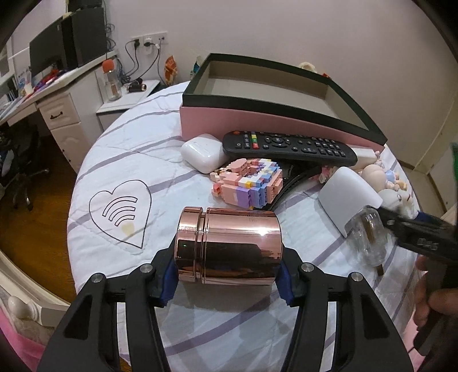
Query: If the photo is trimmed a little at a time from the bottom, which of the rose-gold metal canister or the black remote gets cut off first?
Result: The rose-gold metal canister.
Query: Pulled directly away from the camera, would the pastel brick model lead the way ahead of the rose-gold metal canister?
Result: Yes.
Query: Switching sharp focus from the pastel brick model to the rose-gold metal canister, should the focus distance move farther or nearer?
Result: Nearer.
